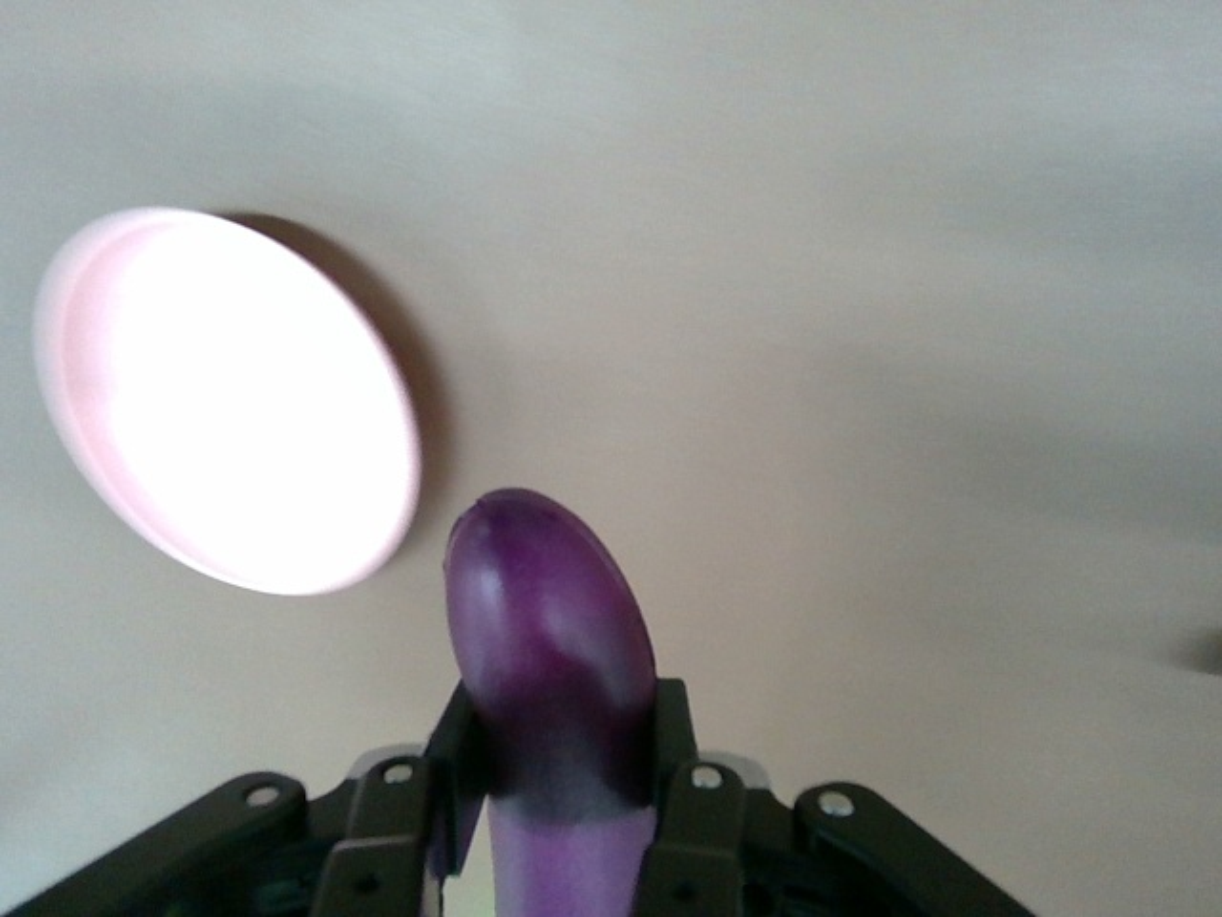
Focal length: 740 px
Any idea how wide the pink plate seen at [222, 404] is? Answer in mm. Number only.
205

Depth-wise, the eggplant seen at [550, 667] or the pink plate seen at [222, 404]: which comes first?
eggplant

